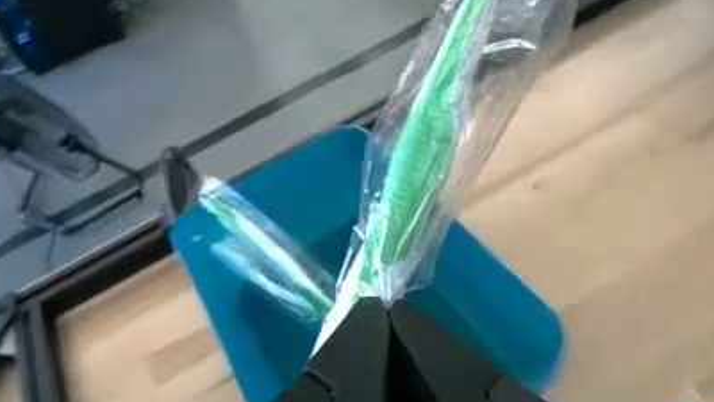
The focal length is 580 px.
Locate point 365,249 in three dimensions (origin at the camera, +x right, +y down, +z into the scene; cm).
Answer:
(0.1, 1.0, 11.4)

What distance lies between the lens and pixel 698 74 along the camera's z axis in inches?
15.99

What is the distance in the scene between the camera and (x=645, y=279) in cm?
31.1

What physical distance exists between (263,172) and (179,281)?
0.107 meters

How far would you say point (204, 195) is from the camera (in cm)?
31.4

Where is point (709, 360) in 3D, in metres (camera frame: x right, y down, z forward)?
(0.166, 0.075, 0.276)

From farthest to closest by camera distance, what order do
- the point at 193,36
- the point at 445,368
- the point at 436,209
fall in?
the point at 193,36 → the point at 436,209 → the point at 445,368

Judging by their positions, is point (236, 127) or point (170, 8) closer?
point (236, 127)

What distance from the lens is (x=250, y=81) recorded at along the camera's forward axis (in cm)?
205.7

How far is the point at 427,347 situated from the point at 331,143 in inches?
10.17

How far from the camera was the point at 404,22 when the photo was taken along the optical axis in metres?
2.123

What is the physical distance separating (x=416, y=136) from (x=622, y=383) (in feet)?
0.719

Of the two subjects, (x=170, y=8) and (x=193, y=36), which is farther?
(x=170, y=8)

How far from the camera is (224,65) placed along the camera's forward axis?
7.120 ft

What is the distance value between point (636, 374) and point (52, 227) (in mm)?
1789

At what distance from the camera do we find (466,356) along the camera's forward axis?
0.078m

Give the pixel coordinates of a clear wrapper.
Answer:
[438,138]

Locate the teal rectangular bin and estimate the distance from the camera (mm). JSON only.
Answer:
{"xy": [288, 286], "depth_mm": 299}

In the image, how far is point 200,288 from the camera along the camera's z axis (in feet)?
0.928
